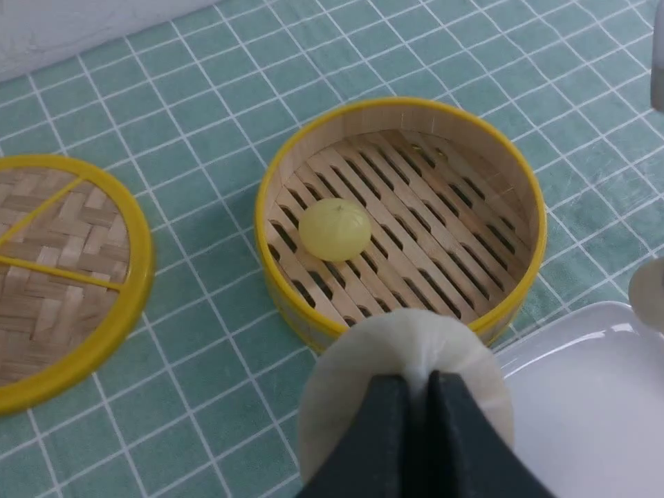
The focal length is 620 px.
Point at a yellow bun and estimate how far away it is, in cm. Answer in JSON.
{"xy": [334, 229], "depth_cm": 47.4}
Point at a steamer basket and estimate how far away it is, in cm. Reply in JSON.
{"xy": [398, 110], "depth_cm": 53.7}
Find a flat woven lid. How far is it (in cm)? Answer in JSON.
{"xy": [24, 276], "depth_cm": 47.6}
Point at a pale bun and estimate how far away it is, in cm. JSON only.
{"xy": [384, 353], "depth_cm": 11.9}
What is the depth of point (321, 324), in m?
0.434
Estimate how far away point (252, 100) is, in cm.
61.1
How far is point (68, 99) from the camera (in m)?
0.602
